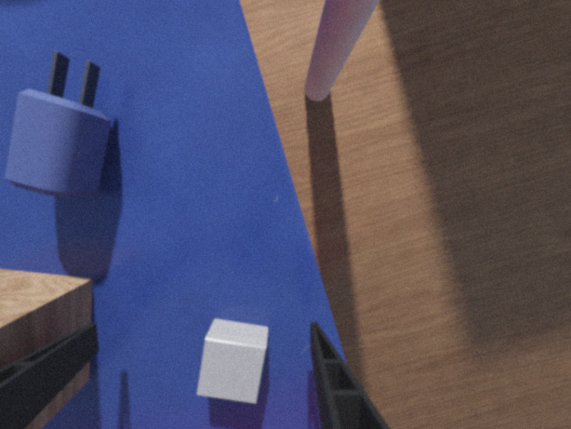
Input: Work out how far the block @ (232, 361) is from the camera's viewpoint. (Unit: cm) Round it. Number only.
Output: 12
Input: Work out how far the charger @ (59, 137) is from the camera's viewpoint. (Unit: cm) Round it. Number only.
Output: 10
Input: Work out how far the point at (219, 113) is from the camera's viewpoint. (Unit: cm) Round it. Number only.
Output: 13
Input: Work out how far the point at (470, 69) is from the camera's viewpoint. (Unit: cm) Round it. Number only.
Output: 95
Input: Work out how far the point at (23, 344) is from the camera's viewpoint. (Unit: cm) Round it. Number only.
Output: 10
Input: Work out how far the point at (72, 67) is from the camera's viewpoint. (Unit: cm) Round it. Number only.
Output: 12
